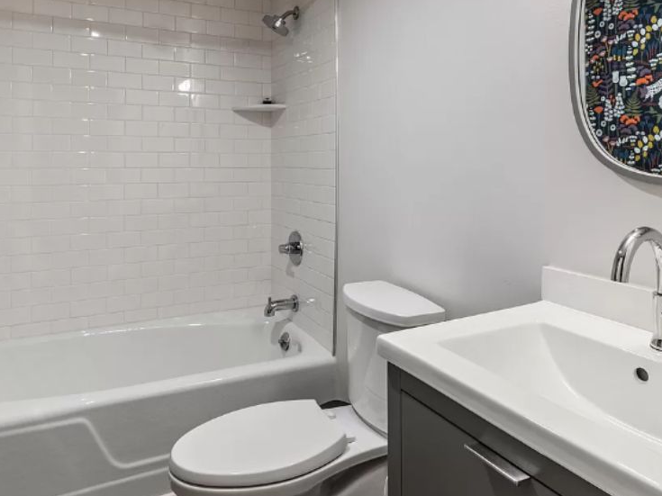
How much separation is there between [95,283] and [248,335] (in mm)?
816

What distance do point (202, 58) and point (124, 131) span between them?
1.86 feet

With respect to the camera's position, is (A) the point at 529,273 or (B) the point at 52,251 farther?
(B) the point at 52,251

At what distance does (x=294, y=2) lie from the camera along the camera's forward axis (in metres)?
2.90

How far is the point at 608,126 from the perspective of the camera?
125cm

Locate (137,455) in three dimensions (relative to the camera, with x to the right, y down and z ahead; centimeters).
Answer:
(-74, 79, 215)

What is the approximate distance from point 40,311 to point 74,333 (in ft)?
0.62

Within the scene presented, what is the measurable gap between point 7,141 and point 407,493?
2.49m

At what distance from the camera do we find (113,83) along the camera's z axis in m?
2.86

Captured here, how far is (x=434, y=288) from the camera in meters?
1.87

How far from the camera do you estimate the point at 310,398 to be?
2.50 m

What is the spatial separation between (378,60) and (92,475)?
188 centimetres

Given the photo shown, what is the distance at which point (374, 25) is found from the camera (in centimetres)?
219

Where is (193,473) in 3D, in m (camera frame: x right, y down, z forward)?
(-0.37, 0.60, 1.49)

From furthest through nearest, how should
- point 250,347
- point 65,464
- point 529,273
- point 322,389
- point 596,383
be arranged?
1. point 250,347
2. point 322,389
3. point 65,464
4. point 529,273
5. point 596,383

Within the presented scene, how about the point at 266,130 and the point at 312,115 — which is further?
the point at 266,130

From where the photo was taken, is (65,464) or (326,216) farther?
(326,216)

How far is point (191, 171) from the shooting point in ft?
10.0

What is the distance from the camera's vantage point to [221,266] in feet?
10.4

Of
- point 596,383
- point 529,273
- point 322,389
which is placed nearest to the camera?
point 596,383

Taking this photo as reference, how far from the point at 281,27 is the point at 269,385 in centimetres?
172

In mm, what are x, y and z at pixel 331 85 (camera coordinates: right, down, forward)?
(2, -719, 2528)

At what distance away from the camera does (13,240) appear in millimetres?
2719
